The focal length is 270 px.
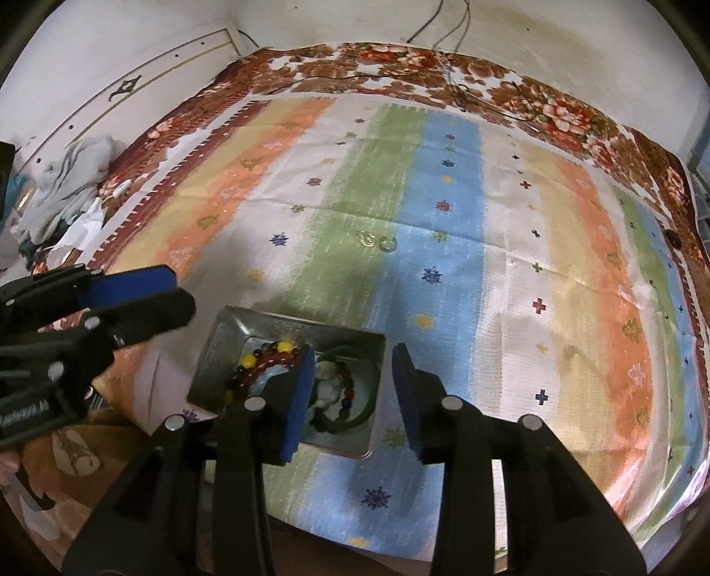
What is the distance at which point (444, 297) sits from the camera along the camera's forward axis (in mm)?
283

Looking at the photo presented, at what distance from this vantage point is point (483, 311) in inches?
10.69

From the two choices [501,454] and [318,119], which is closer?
[501,454]

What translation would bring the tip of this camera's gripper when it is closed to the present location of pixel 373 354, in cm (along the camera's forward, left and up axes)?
(9.4, -1.5, -2.0)

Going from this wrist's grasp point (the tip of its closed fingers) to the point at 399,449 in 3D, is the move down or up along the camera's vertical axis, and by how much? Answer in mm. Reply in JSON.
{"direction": "down", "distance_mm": 103}

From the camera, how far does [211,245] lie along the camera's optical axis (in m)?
0.325

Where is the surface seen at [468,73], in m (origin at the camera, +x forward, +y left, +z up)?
(0.626, -0.371, 0.697)

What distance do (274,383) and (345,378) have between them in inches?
6.18

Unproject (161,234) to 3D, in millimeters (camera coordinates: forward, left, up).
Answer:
(345, 304, 83)

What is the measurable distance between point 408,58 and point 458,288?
89.8 centimetres

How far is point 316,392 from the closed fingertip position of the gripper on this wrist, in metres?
0.124

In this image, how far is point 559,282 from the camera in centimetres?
28.8

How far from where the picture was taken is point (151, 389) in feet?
0.727

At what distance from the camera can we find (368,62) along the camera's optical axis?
2.251ft

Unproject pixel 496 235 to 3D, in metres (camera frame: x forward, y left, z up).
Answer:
(0.325, -0.189, 0.069)

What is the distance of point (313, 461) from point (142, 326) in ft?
0.609

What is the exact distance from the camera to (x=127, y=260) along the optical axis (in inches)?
12.50

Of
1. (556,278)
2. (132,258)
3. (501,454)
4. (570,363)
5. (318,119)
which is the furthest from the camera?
(318,119)

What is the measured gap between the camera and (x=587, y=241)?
0.321m

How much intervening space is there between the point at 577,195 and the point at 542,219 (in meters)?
0.175

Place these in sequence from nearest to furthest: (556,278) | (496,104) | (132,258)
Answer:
(556,278), (132,258), (496,104)

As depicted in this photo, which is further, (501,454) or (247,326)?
(247,326)

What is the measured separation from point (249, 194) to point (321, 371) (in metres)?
0.289

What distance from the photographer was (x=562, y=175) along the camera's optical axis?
41.5cm

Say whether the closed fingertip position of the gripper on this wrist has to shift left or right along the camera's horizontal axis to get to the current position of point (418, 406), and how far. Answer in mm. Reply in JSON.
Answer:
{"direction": "right", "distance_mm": 19}

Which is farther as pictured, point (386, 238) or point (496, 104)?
point (496, 104)

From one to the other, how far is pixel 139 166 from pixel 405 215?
642mm
